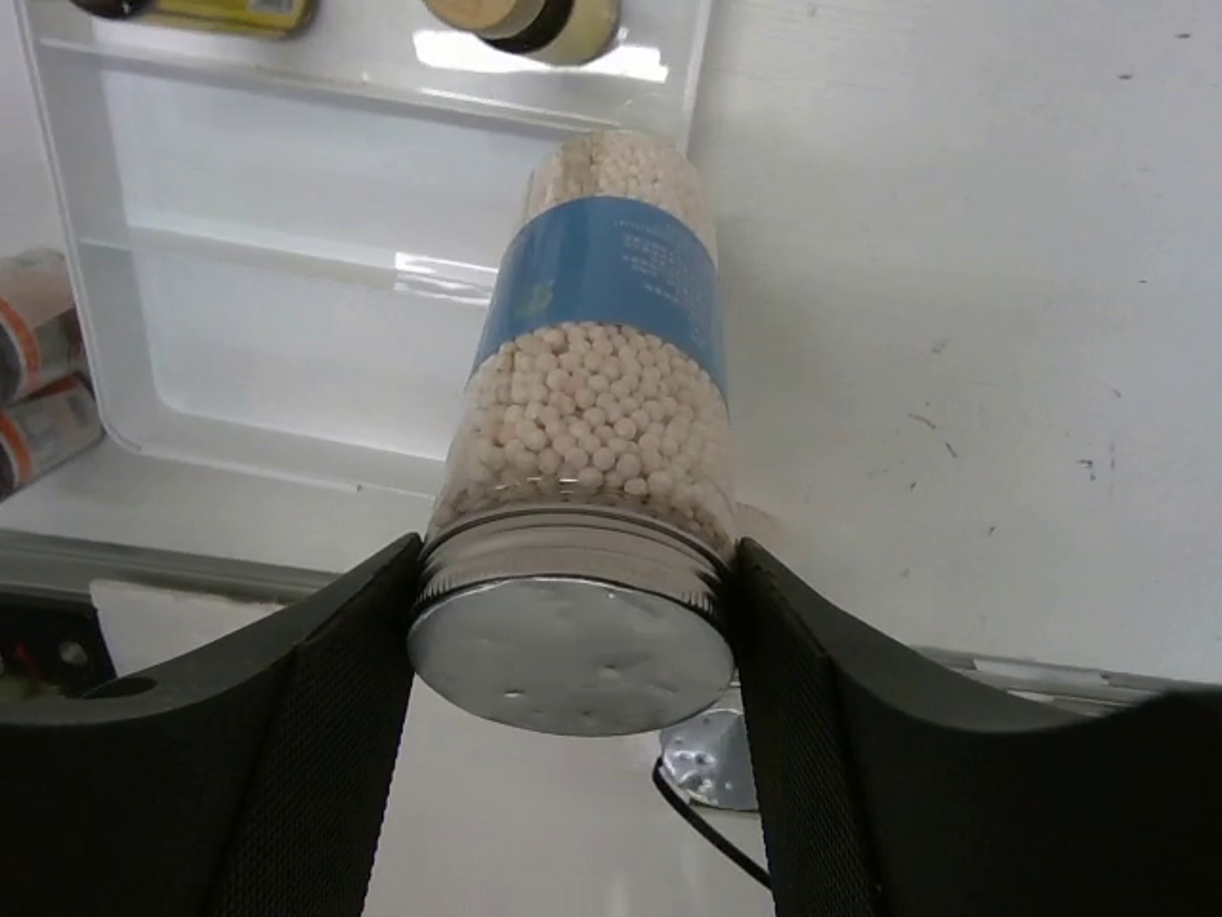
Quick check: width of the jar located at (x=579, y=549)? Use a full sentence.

The estimated width of the jar located at (x=579, y=549) is 5.3 cm.

